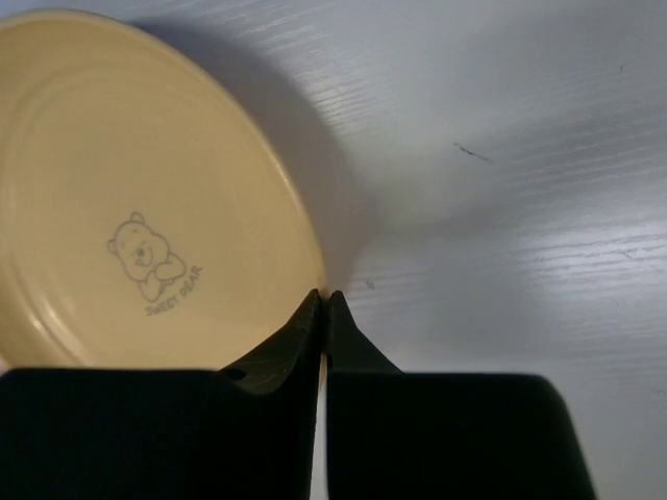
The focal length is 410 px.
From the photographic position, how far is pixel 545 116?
156 mm

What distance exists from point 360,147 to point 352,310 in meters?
0.08

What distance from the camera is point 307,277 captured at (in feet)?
0.55

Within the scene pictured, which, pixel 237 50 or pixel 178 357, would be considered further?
pixel 178 357

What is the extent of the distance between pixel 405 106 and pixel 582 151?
71 mm

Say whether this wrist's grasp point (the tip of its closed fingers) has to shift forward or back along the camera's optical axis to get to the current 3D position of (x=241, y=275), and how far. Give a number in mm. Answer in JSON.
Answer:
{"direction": "forward", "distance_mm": 31}

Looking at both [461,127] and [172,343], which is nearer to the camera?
[461,127]

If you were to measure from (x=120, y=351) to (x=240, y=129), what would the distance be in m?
0.14

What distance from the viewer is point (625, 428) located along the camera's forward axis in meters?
0.20

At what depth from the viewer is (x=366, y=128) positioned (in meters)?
0.17

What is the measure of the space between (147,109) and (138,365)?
132 millimetres

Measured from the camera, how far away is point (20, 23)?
151 mm

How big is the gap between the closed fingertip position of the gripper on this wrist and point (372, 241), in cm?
4.4

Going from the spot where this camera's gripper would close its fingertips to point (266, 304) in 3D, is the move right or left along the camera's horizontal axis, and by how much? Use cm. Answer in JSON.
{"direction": "left", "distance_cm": 2.8}

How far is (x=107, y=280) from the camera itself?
206mm

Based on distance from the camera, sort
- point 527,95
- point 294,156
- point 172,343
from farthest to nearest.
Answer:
point 172,343
point 294,156
point 527,95

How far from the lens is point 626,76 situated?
14.7cm

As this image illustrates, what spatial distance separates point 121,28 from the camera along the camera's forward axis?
0.14 meters

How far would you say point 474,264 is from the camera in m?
0.18

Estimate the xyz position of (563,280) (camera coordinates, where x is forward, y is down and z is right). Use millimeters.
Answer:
(175, 15, 95)

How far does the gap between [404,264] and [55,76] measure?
0.17 metres

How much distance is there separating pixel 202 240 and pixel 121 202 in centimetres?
4.4

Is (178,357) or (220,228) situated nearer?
(220,228)

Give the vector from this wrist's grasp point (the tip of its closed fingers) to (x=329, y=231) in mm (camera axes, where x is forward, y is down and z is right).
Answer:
(34, -26, 0)

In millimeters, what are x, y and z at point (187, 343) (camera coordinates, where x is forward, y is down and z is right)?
(202, 48, -77)

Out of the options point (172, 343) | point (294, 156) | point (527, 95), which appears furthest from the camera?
point (172, 343)

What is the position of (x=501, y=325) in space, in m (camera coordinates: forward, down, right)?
(0.186, 0.036, 0.073)
